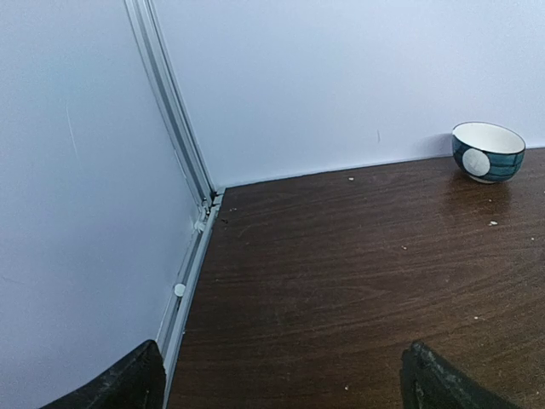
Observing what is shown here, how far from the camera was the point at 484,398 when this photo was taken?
5.1 centimetres

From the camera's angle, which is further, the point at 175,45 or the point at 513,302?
the point at 175,45

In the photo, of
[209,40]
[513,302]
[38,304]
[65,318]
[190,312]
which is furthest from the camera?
[209,40]

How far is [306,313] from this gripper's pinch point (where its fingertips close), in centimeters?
16.6

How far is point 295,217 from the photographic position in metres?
0.374

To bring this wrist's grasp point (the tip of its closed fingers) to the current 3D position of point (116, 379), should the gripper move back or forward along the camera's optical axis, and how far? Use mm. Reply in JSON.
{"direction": "back", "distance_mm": 29}

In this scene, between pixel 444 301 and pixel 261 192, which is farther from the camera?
pixel 261 192

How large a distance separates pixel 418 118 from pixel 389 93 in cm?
6.7

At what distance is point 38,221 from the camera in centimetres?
17.1

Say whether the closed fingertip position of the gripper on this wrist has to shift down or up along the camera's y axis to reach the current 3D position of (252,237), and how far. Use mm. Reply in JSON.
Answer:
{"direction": "up", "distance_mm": 23}

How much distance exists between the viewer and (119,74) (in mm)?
296

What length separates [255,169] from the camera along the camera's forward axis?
49.1 centimetres

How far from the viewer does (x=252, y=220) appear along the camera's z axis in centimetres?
38.8

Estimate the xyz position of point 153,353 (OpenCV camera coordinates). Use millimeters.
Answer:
(-45, 50, 87)

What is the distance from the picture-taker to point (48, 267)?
17.3 cm

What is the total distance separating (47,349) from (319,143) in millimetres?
445

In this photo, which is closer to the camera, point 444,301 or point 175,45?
point 444,301

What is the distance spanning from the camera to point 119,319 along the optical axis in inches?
9.52

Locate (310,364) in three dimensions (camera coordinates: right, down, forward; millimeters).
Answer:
(25, 123, 212)

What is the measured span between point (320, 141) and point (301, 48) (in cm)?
15.3

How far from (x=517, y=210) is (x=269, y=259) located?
0.328 metres

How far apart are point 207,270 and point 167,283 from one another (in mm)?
64

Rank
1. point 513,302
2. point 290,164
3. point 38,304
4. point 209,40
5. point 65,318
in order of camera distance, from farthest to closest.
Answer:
point 290,164, point 209,40, point 513,302, point 65,318, point 38,304

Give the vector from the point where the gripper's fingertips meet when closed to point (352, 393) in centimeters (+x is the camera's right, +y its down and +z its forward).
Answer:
(5.3, 8.4, 9.1)

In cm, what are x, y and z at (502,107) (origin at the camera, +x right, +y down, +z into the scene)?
(39.7, -18.8, 38.3)

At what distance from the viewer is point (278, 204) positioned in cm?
40.6

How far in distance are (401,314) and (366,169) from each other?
10.35 inches
